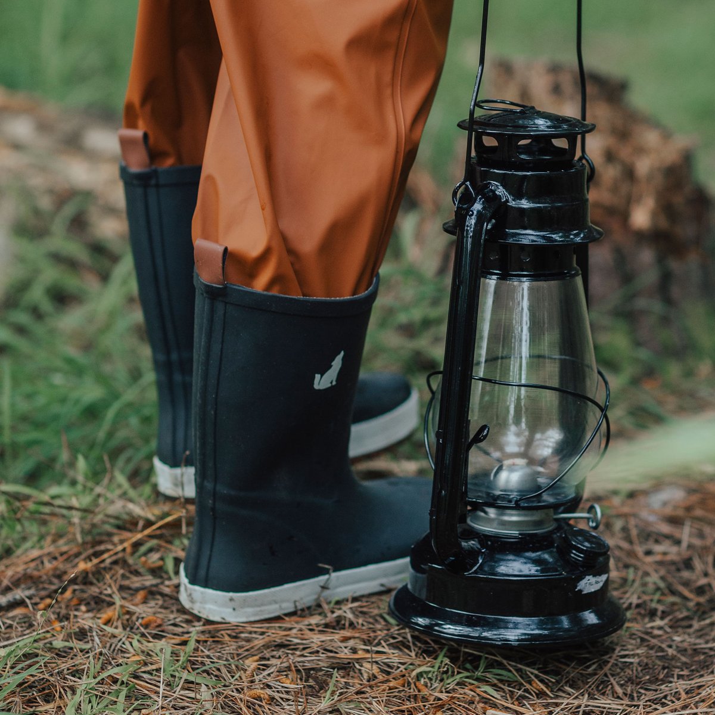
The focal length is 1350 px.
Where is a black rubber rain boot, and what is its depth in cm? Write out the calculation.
Pixel: (285, 458)
Edge pixels: (219, 246), (302, 604)
Size in pixels = √((302 - 219)² + (604 - 246)²) = 367 px
Real size ≈ 21.6 cm
Distance = focal length × real size / size in pixels = 1350 × 21.6 / 367 = 79.5 cm
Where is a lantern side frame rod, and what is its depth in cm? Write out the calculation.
Pixel: (458, 370)
Edge pixels: (441, 559), (481, 185)
Size in pixels = √((481 - 441)² + (559 - 185)²) = 376 px
Real size ≈ 19.9 cm
Distance = focal length × real size / size in pixels = 1350 × 19.9 / 376 = 71.4 cm
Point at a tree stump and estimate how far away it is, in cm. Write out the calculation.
Pixel: (630, 201)
Edge pixels: (564, 67), (686, 347)
Size in pixels = √((686 - 564)² + (347 - 67)²) = 305 px
Real size ≈ 29.2 cm
Distance = focal length × real size / size in pixels = 1350 × 29.2 / 305 = 129.2 cm
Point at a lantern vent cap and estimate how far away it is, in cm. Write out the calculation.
Pixel: (523, 121)
Edge pixels: (459, 122), (594, 128)
Size in pixels = √((594 - 459)² + (128 - 122)²) = 135 px
Real size ≈ 7.2 cm
Distance = focal length × real size / size in pixels = 1350 × 7.2 / 135 = 72.0 cm
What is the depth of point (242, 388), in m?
0.76
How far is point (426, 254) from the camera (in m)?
1.27
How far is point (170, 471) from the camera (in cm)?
91.9
